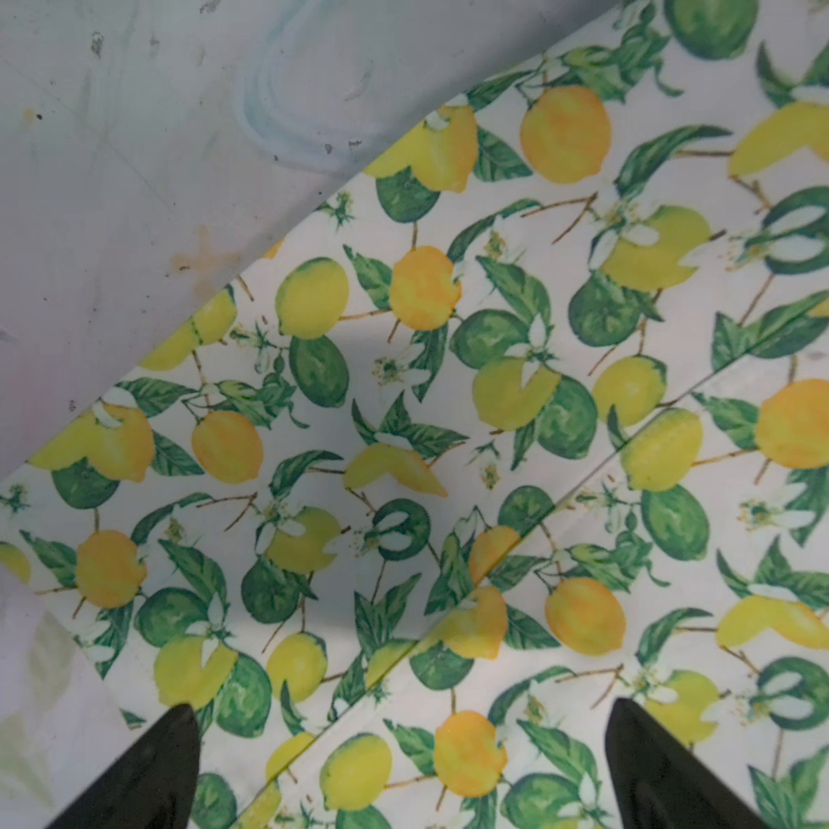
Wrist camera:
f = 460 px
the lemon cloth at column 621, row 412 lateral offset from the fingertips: 2.7 inches to the right
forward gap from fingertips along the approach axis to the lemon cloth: 2.8 inches
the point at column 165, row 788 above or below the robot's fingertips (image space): below
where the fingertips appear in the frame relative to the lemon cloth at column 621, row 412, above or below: below
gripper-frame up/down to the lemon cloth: 1.1 inches up
